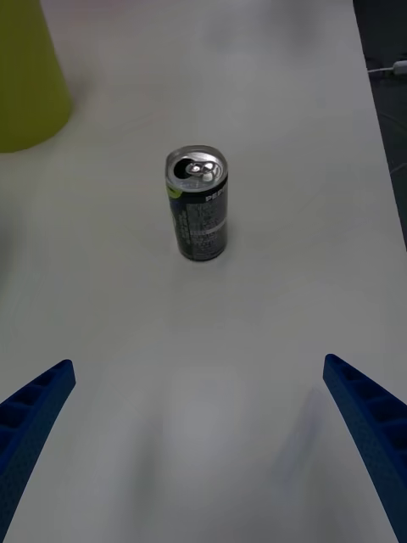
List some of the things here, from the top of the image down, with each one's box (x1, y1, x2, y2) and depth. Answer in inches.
1. yellow-green container: [0, 0, 72, 152], 16.6 in
2. black soda can: [165, 145, 228, 261], 10.3 in

